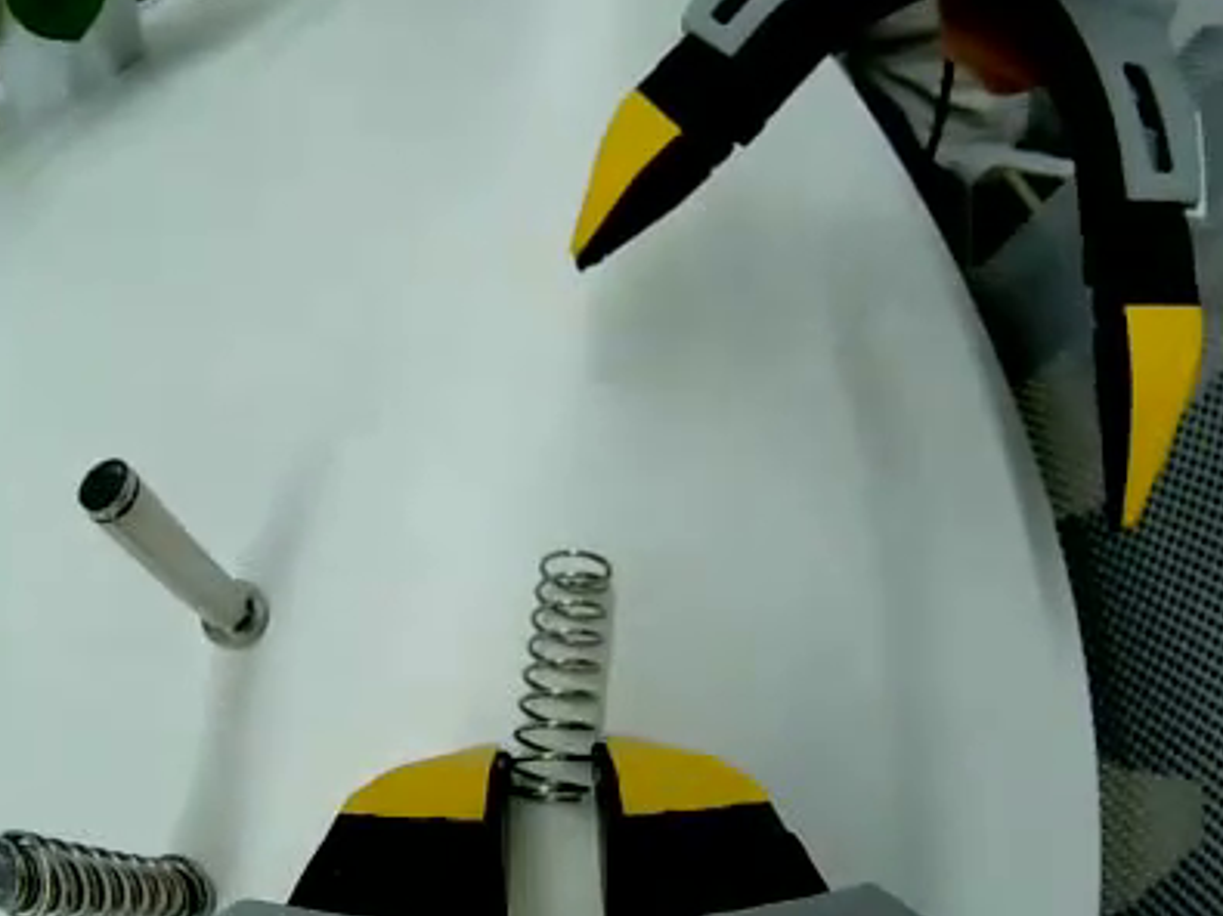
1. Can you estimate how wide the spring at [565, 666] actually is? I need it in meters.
About 0.017 meters
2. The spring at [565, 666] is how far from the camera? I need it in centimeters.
About 13.6 centimeters
